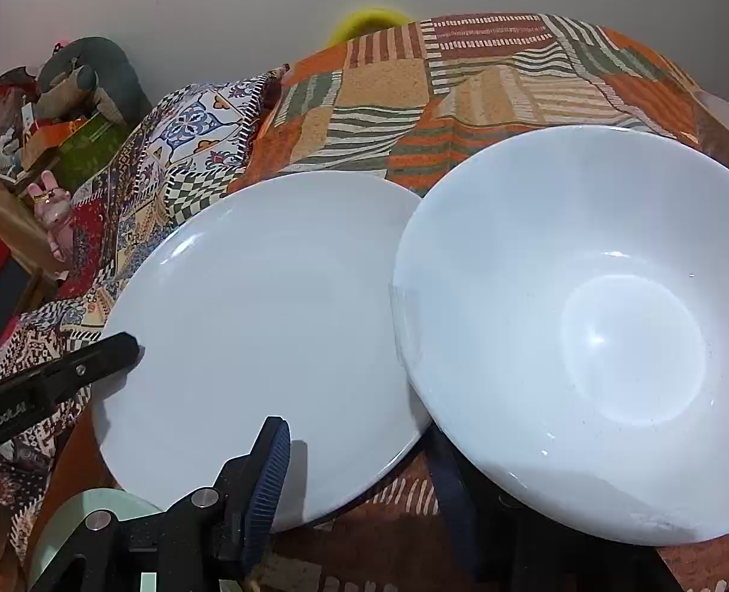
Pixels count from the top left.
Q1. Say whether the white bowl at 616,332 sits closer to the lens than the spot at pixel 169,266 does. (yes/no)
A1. yes

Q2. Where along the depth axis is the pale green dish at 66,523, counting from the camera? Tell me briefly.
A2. Approximately 0.11 m.

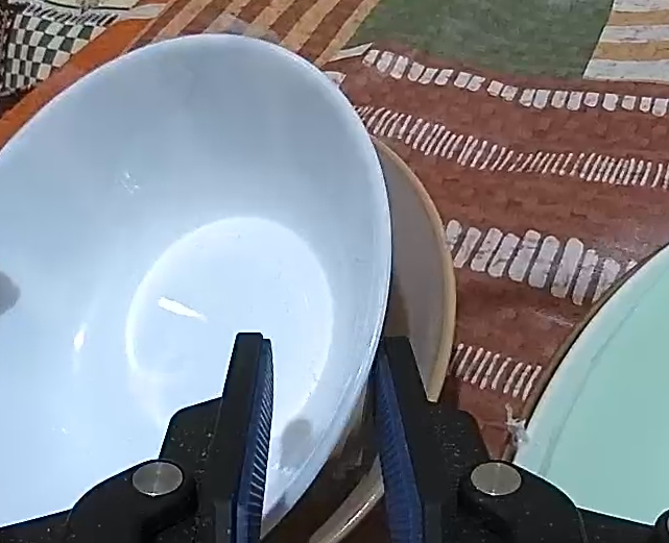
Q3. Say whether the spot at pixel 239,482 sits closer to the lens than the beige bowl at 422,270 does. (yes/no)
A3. yes

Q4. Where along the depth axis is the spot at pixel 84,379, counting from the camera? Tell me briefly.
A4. Approximately 0.18 m.

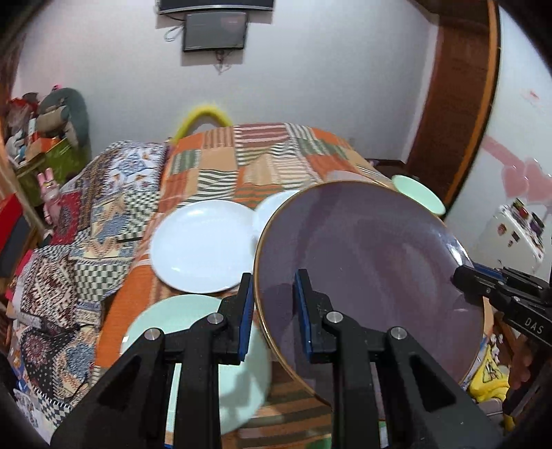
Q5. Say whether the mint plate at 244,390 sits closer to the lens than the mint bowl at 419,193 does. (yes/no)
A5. yes

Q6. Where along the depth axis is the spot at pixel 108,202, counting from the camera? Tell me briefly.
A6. Approximately 0.50 m.

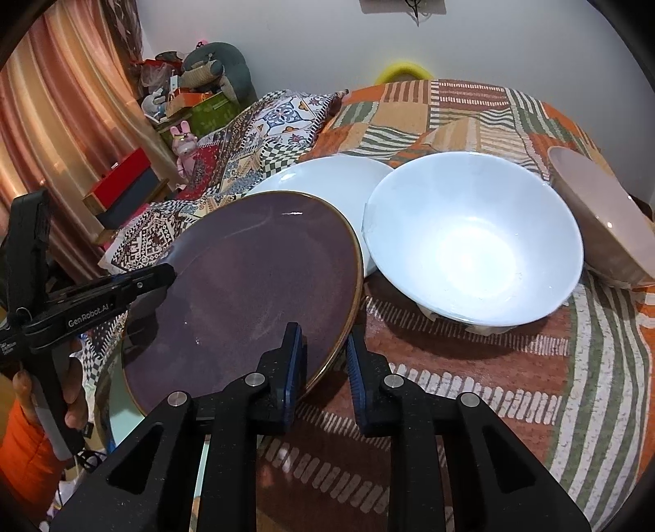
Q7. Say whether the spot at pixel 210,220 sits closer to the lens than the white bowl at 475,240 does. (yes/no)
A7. no

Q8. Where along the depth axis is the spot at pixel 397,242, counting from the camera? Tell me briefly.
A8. Approximately 0.16 m.

